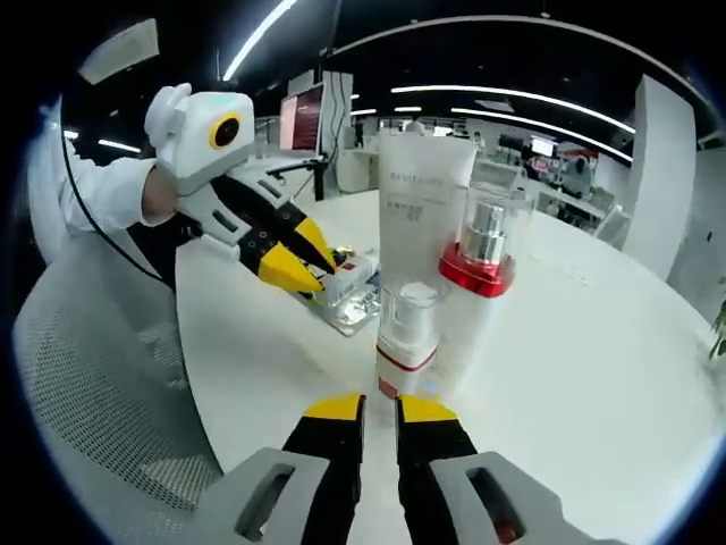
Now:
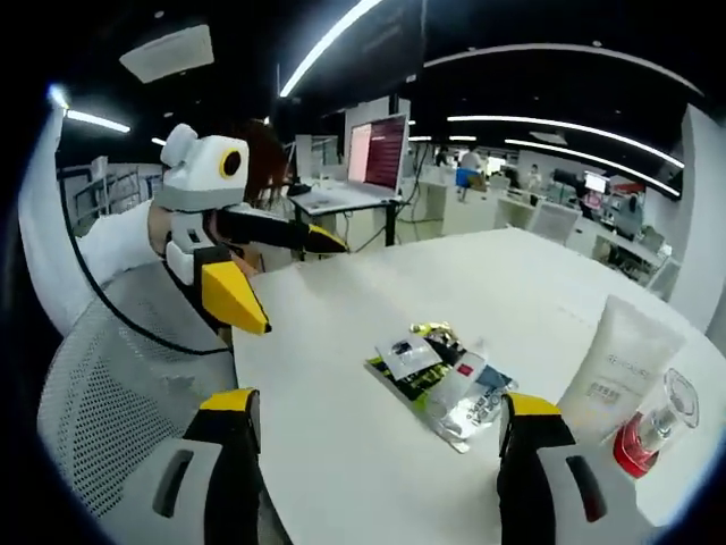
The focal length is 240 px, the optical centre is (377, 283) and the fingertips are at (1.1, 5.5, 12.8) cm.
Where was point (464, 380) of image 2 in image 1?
[346, 273]
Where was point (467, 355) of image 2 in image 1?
[356, 258]
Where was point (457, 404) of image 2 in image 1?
[346, 299]
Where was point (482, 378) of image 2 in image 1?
[372, 280]
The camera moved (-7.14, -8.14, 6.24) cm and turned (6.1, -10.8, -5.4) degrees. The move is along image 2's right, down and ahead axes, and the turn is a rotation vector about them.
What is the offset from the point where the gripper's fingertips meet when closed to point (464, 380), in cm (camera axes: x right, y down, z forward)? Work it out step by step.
In image 1: (346, 273)
Lens distortion: too large to triangulate
Depth ≈ 22.0 cm
Right of the camera ≈ 8.9 cm
Down from the camera ≈ 9.9 cm
Offset = (right, down, depth) − fingertips = (8.9, 9.9, 22.0) − (1.1, 5.5, 12.8) = (7.8, 4.4, 9.2) cm
Between the fingers? no
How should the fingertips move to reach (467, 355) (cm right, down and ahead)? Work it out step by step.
In image 1: (356, 258)
Lens distortion: too large to triangulate
Depth ≈ 25.1 cm
Right of the camera ≈ 10.3 cm
Down from the camera ≈ 8.3 cm
Offset = (right, down, depth) − fingertips = (10.3, 8.3, 25.1) − (1.1, 5.5, 12.8) = (9.2, 2.8, 12.3) cm
Between the fingers? no
